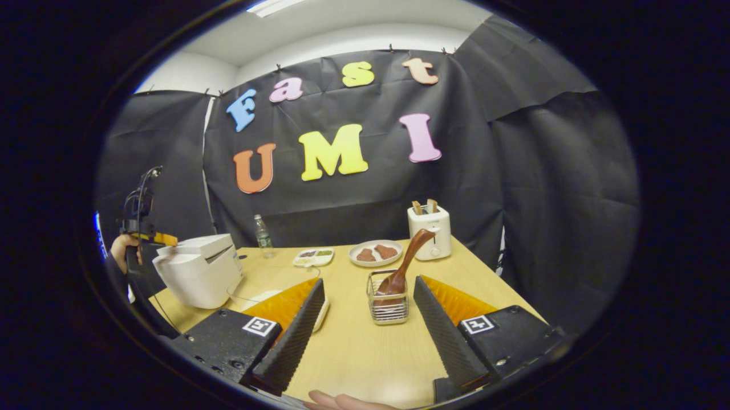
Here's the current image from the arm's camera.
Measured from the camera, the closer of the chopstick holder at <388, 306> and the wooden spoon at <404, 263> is the chopstick holder.
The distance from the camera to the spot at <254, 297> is thirty-nine centimetres.
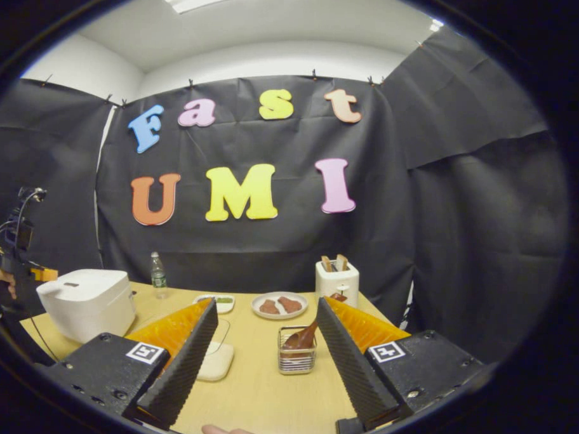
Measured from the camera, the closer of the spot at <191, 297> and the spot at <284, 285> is the spot at <191, 297>.
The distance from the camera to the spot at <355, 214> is ninety-six centimetres.
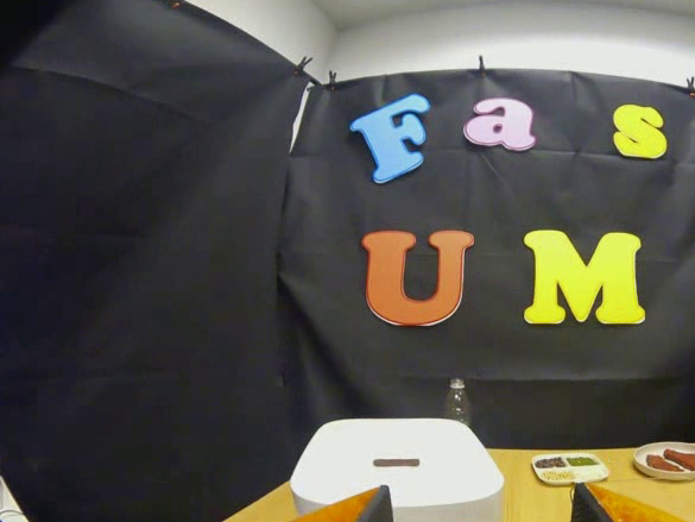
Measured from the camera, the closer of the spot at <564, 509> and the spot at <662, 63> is the spot at <564, 509>.
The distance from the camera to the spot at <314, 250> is one hundred sixteen centimetres.
